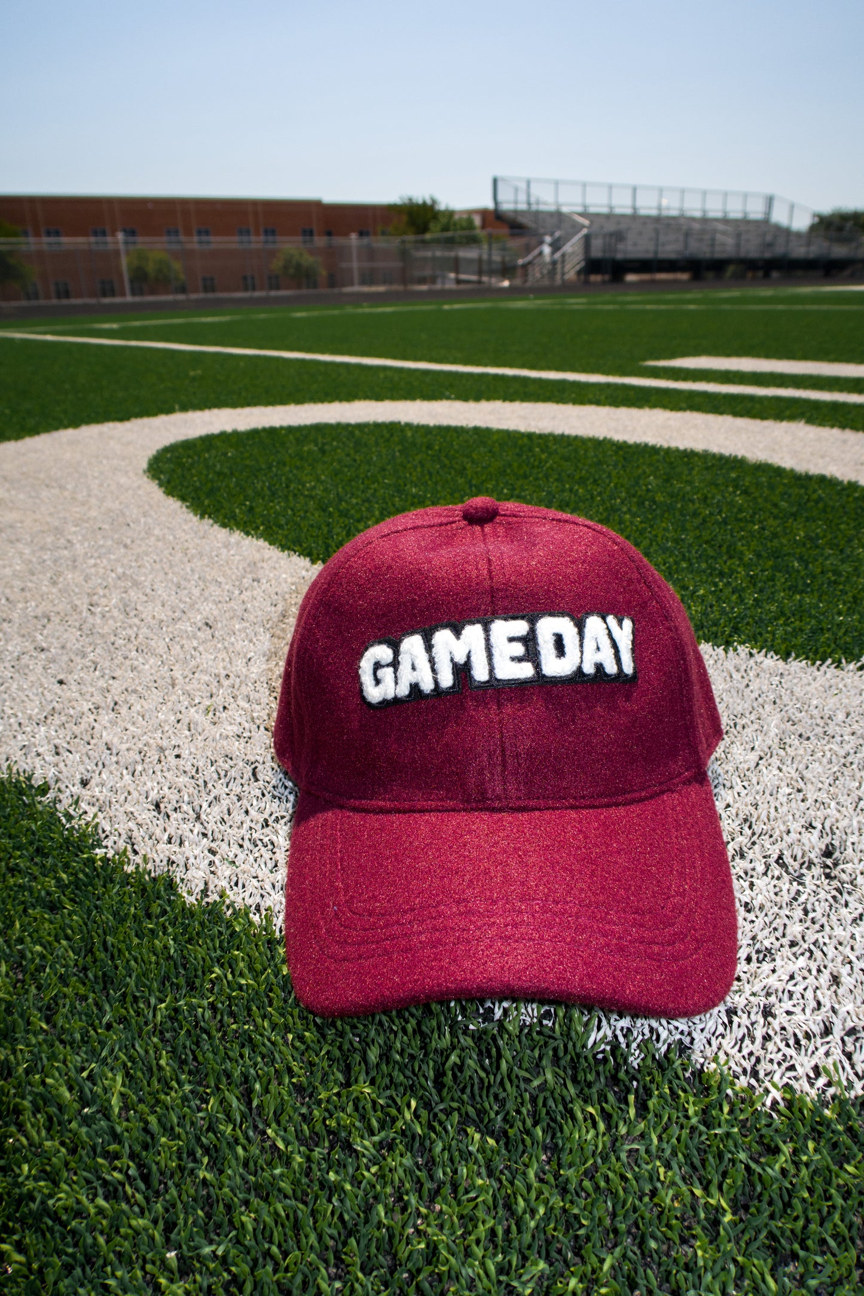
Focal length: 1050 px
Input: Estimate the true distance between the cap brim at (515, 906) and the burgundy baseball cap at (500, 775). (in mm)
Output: Approximately 58 mm
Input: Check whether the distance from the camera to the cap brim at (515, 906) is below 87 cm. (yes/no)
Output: Yes
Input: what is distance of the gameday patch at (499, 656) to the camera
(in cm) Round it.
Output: Approximately 43 cm
